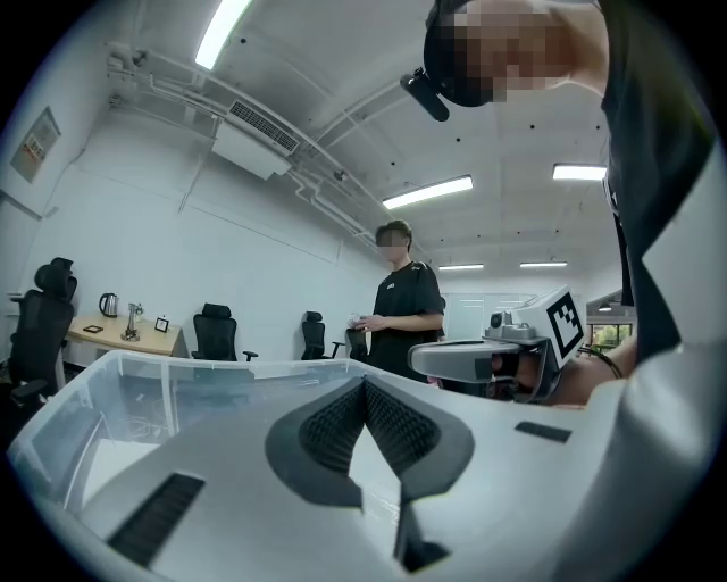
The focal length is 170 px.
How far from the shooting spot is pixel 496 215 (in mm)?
3178

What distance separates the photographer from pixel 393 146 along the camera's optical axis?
6.840ft

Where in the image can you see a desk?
[114,332]

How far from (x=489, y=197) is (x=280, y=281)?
13.653 feet

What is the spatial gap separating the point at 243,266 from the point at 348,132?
218.8cm

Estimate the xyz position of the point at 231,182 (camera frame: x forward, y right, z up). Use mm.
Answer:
(1758, -1811, 1495)

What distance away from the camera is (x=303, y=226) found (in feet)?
9.049

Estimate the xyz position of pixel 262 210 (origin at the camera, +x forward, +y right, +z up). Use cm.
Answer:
(217.5, -148.1, 119.0)

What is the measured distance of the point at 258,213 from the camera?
2.125 m

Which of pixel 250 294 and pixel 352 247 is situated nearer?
pixel 250 294

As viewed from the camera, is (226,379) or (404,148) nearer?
(226,379)

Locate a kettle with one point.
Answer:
(107, 302)

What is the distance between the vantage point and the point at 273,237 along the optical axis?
2.331m

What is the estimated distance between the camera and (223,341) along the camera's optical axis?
5.193ft

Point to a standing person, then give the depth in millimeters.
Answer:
(404,300), 866 millimeters

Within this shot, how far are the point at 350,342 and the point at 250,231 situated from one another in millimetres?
2684

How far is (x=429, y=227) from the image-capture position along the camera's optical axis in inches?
168.27

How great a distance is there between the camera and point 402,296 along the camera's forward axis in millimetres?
877

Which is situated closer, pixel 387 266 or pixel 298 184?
pixel 298 184

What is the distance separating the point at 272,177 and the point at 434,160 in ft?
8.509
